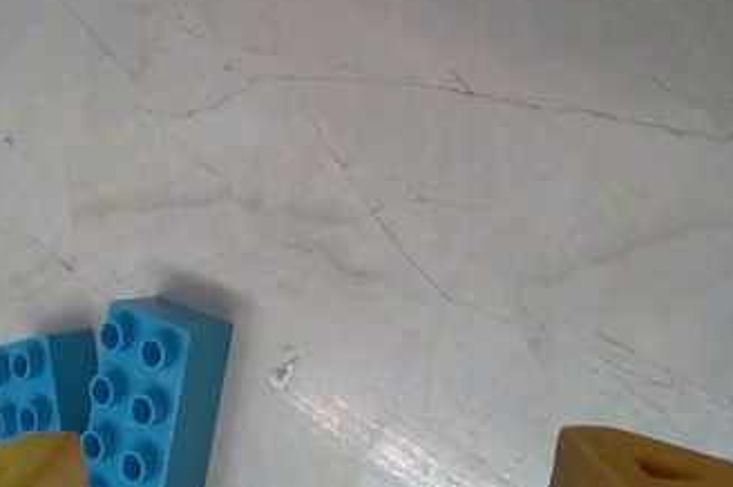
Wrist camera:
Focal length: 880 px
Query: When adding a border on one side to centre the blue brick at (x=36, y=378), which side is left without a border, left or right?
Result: Right
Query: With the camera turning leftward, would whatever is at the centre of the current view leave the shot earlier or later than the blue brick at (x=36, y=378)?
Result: Earlier
